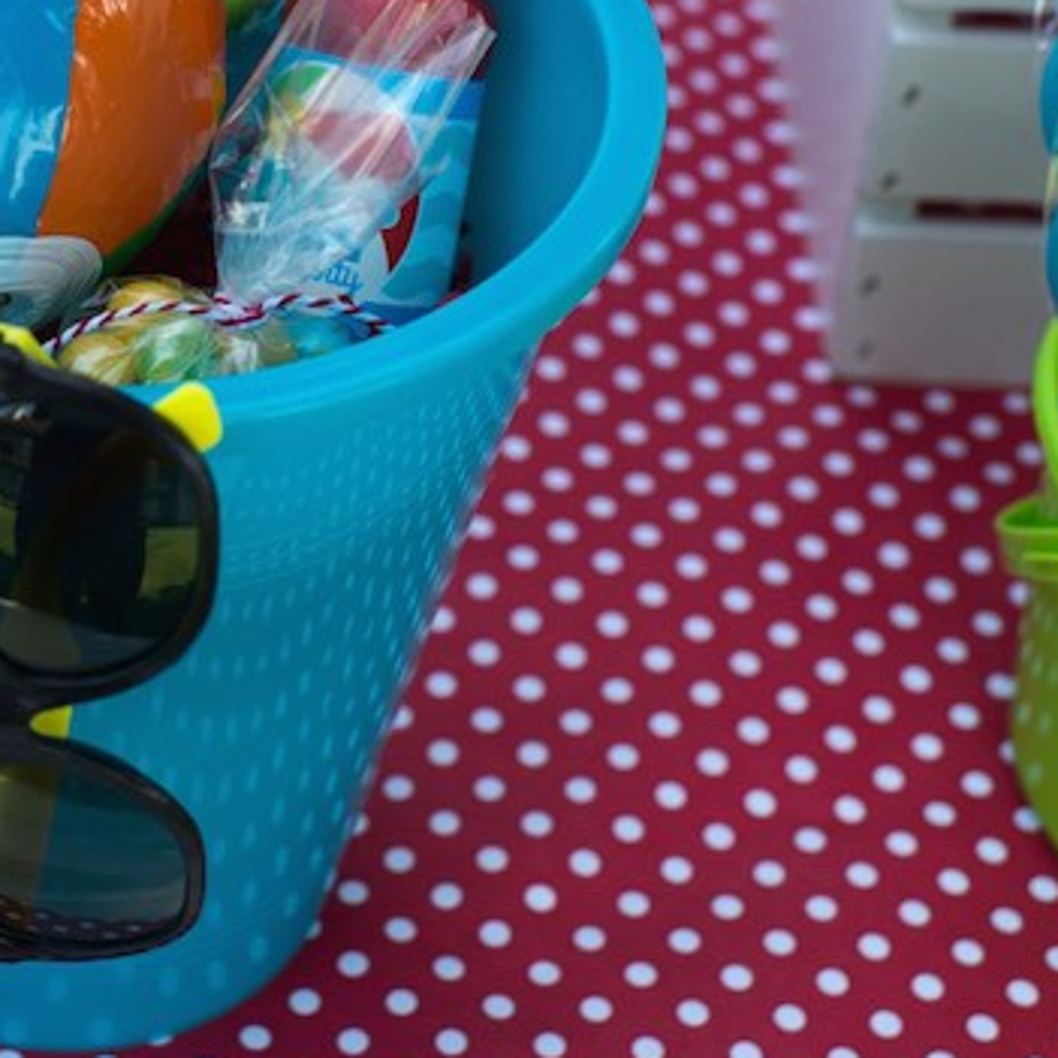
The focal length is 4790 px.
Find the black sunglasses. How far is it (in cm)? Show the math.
Pixel: (55, 640)
Edges: (61, 369), (67, 957)
Apparent size = √((67 - 61)² + (957 - 369)²) = 588 px
Real size ≈ 9.8 cm
Depth = focal length · real size / apparent size = 4790 · 9.8 / 588 = 79.8 cm
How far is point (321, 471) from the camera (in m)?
0.810
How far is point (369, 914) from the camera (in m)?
0.957
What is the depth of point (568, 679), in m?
1.010
